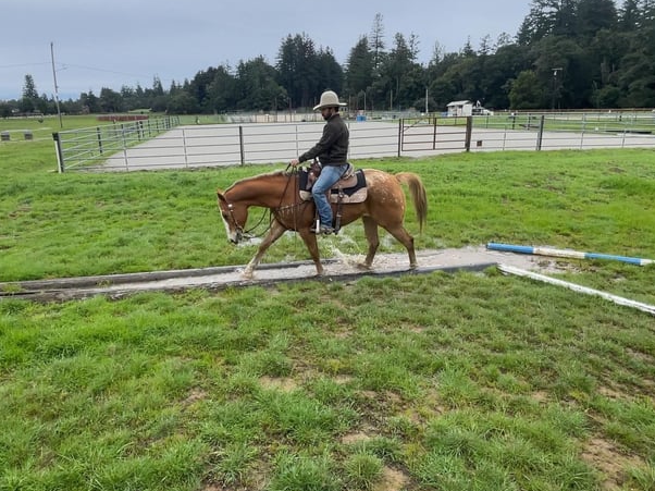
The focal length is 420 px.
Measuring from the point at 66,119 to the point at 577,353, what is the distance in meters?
85.2

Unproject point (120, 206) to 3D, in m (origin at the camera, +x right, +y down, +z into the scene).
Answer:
(-4.11, -0.79, 8.47)

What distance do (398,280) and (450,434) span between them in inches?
104

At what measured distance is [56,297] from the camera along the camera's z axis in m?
4.51

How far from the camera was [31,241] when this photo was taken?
21.4 feet

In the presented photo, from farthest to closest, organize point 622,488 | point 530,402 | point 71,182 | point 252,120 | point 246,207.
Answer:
1. point 252,120
2. point 71,182
3. point 246,207
4. point 530,402
5. point 622,488

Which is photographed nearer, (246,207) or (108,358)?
(108,358)

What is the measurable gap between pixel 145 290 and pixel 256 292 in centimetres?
123

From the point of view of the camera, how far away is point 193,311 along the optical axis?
4.05 meters

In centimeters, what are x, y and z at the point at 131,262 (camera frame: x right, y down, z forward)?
(-252, 22, 551)

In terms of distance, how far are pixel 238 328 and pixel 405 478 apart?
2032 mm

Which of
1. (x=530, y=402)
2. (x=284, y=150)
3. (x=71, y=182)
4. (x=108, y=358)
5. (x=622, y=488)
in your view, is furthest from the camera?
(x=284, y=150)

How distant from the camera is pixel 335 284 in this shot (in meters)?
4.83

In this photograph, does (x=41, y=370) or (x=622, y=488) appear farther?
(x=41, y=370)

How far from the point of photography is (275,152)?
54.7ft

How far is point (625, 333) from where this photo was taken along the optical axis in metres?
3.68

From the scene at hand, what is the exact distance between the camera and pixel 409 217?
749 cm

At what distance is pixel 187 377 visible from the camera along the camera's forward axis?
119 inches

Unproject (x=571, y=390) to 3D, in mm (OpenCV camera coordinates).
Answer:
(1693, 998, 2925)

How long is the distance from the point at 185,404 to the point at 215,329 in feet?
3.19

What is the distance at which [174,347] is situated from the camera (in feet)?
11.3

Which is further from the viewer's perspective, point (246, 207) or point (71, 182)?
point (71, 182)

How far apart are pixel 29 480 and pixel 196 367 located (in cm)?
115
